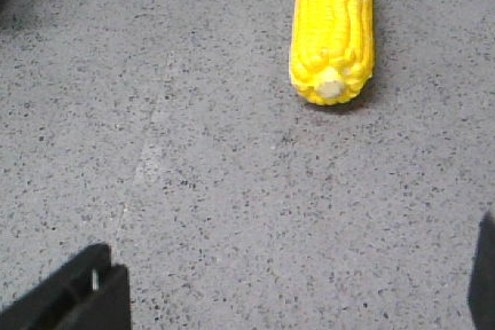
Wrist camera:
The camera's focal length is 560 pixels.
**whats the distance to the corn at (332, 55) from the gripper fingers
(A) 205 mm
(B) 360 mm
(C) 117 mm
(D) 67 mm**
(A) 205 mm

